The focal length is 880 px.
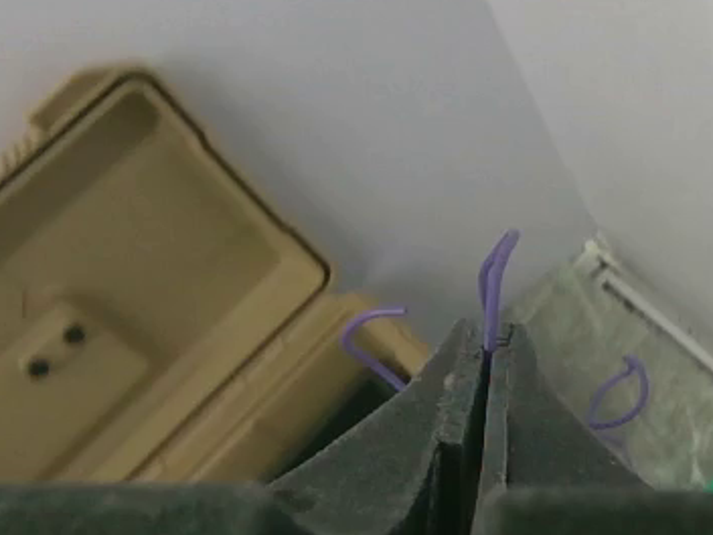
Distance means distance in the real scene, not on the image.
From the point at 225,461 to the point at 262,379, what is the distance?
0.062 meters

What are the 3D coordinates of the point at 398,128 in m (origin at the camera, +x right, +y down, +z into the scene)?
(0.032, -0.103, 0.653)

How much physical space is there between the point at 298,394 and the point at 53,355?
0.553 feet

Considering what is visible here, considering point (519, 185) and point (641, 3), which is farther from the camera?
point (519, 185)

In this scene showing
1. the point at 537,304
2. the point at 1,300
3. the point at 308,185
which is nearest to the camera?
the point at 1,300

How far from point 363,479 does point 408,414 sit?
0.019 metres

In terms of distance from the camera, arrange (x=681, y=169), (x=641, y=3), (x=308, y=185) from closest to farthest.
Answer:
(x=641, y=3) < (x=681, y=169) < (x=308, y=185)

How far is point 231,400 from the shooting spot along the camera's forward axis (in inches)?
26.26

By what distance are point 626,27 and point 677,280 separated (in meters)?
0.301

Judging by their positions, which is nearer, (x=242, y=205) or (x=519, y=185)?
(x=242, y=205)

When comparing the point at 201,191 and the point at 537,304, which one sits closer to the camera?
the point at 201,191

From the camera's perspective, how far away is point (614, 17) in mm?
452

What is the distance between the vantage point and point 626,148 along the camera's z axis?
1.885 ft

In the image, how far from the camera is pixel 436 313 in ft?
2.579

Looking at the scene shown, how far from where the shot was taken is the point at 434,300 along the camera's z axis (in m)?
0.775

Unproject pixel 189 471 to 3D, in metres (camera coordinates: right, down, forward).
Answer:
(-0.114, 0.143, 0.660)

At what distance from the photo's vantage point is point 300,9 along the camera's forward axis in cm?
56.8

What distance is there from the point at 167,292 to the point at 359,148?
0.167 meters

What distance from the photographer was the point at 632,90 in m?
0.498

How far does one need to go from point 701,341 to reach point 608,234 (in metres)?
0.131

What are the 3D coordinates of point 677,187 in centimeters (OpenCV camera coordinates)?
(20.8, -5.2, 54.5)

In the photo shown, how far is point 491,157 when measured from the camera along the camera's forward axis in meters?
0.709

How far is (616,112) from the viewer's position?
1.789ft
